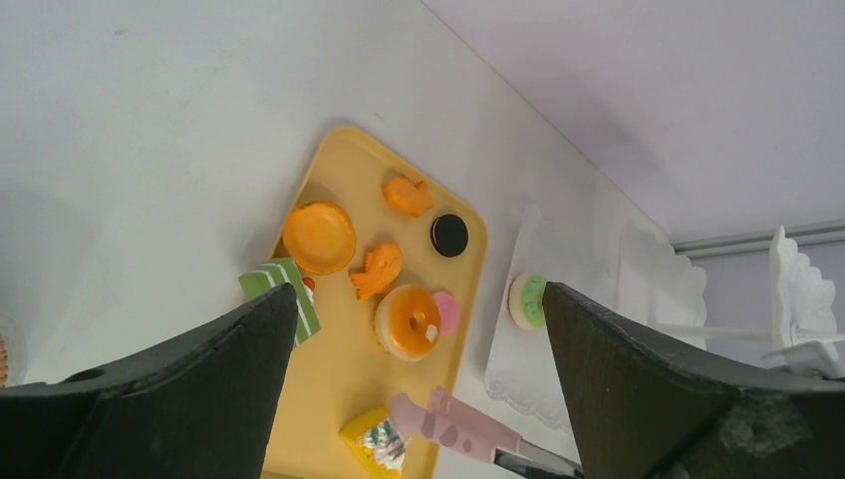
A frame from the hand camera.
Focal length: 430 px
If the black round is to end up where the striped green block @ <277, 271> is now, must it go right or left in the camera view?

Left

If the image were flipped only top to bottom, which side of the green-topped donut would the striped green block @ <277, 271> be on, right or left?

Left

Which of the black round or the striped green block @ <277, 271> could the wrist camera touch with a shorter straight move?

The striped green block

To get the green-topped donut farther from the gripper, should someone slide it left or right in the camera image?

Right

Would a depth camera at this viewpoint give the black round a lesser depth reading than the striped green block @ <277, 271>?

No

